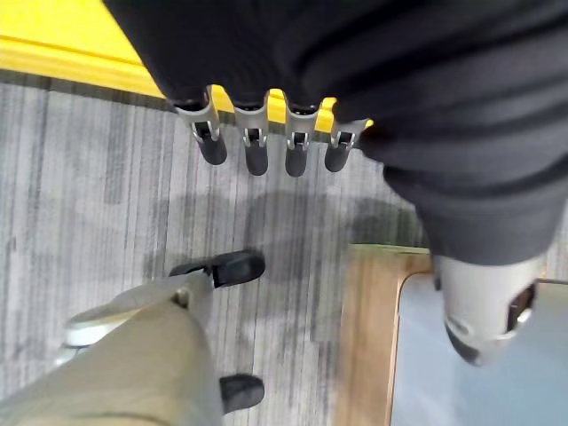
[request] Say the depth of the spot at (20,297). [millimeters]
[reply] 518 millimeters.
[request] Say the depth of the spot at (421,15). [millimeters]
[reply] 47 millimeters.
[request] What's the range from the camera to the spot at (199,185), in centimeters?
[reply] 57.1 centimeters.
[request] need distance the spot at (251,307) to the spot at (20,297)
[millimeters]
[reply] 430 millimeters.
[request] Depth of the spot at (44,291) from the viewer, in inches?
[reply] 20.8 inches.
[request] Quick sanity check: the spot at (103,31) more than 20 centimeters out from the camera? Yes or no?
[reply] Yes.
